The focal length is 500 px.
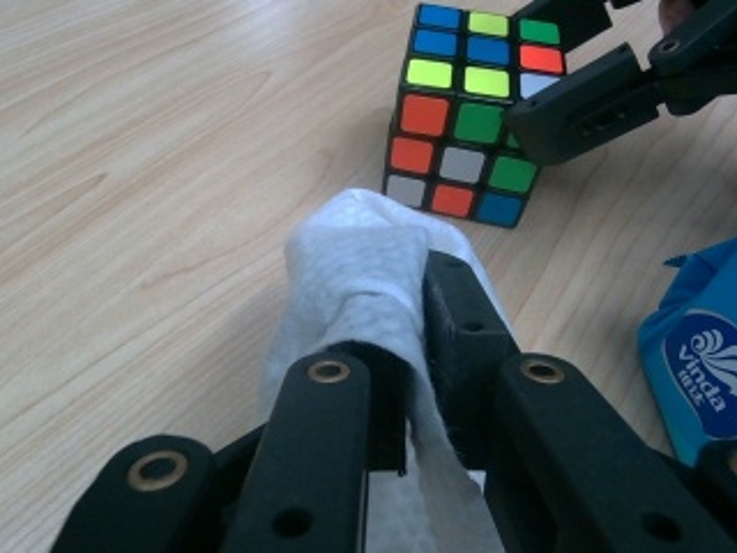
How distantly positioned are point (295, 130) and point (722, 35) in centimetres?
15.9

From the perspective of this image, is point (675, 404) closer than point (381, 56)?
Yes

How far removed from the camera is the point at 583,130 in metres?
0.15

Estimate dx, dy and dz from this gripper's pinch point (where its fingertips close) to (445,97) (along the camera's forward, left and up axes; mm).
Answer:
(47, -17, 65)

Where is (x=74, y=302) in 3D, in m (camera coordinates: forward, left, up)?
(0.170, 0.101, -0.009)

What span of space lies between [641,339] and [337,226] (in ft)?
0.38

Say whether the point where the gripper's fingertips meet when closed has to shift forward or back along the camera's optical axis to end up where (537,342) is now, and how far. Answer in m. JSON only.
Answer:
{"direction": "forward", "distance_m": 0.060}

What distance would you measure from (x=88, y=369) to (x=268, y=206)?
0.09 m

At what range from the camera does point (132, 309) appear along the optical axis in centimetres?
17.0

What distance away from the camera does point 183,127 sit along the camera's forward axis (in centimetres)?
22.5

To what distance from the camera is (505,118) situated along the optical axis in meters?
0.16

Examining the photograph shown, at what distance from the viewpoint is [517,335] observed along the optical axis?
0.17m

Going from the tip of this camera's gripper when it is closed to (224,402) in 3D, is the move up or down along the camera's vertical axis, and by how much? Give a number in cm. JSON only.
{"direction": "down", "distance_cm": 3.1}

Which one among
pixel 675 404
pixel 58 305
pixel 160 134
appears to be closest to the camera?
pixel 675 404

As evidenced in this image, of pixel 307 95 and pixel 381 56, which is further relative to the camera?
pixel 381 56

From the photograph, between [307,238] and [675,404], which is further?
[675,404]

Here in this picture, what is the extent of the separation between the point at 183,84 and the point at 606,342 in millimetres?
220

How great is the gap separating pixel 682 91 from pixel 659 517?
12.7cm

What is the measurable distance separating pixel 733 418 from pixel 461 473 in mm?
90

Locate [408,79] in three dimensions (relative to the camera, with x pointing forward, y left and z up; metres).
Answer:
(0.162, -0.013, 0.064)

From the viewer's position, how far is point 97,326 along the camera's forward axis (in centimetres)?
16.6

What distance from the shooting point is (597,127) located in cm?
15.0

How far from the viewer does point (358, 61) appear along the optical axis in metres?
0.26

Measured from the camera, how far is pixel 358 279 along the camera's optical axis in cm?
9.3

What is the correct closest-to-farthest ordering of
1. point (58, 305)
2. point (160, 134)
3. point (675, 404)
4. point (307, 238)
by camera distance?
point (307, 238)
point (675, 404)
point (58, 305)
point (160, 134)

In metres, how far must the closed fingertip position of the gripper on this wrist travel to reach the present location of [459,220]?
0.10

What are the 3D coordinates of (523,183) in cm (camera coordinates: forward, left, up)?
(18.2, -5.6, 3.4)
